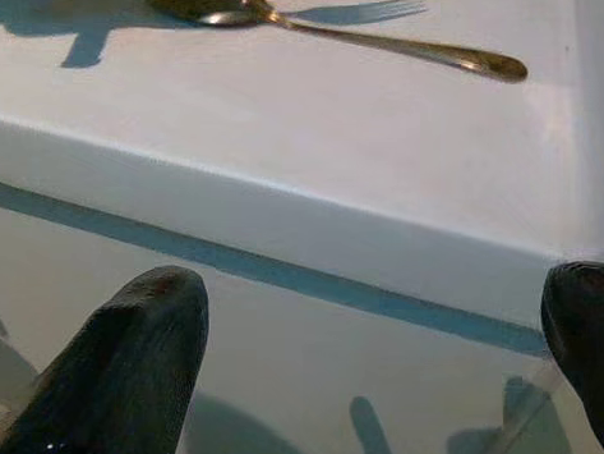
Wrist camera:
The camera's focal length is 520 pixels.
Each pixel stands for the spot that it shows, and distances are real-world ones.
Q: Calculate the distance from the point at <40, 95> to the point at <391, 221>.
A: About 151 millimetres.
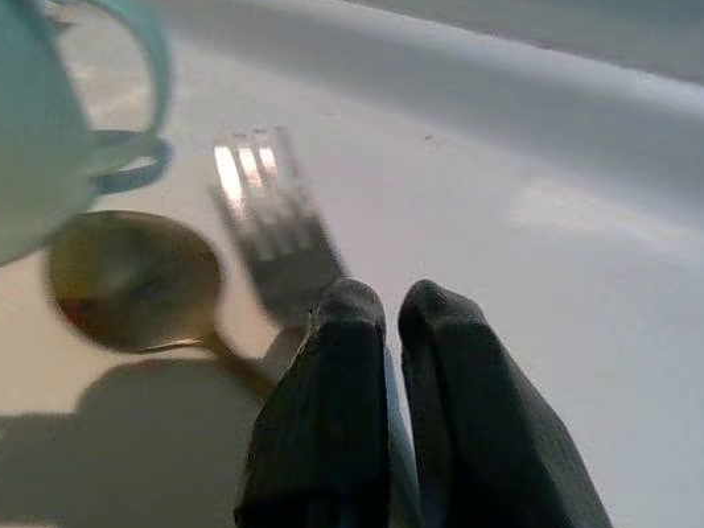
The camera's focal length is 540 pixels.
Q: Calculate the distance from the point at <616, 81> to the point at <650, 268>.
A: About 57 millimetres.
